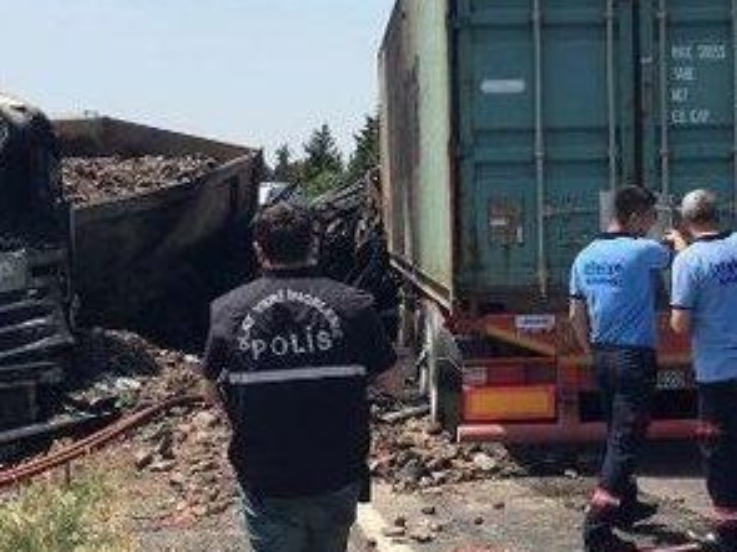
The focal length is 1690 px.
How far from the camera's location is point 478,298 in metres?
10.7

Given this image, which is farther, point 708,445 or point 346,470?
point 708,445

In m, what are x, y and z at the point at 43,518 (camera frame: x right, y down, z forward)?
(-1.05, 0.79, 5.55)

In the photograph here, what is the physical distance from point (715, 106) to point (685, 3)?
2.22 feet

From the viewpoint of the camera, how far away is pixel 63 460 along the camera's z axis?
10788mm

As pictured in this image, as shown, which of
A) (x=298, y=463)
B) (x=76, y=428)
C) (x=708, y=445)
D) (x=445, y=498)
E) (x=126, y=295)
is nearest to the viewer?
(x=298, y=463)

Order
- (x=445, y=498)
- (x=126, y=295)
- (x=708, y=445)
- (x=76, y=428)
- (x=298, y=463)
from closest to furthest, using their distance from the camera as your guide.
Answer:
1. (x=298, y=463)
2. (x=708, y=445)
3. (x=445, y=498)
4. (x=76, y=428)
5. (x=126, y=295)

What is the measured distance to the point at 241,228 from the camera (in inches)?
725

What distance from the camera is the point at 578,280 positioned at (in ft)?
28.3

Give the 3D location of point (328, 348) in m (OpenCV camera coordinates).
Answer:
(-0.13, 0.23, 5.48)

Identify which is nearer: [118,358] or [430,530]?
[430,530]

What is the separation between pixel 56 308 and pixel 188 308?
4.87 m

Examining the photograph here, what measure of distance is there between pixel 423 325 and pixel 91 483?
7.50 metres

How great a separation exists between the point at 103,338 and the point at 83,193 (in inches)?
98.6

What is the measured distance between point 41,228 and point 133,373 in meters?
1.69

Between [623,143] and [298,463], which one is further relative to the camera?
[623,143]

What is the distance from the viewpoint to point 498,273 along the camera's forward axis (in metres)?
10.7

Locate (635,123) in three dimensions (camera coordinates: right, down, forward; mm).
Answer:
(1695, -966, 10664)

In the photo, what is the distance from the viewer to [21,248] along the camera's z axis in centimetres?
1276

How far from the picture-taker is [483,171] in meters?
10.6

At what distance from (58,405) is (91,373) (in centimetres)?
96

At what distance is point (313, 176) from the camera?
148 ft

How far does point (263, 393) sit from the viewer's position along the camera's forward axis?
5.46 m
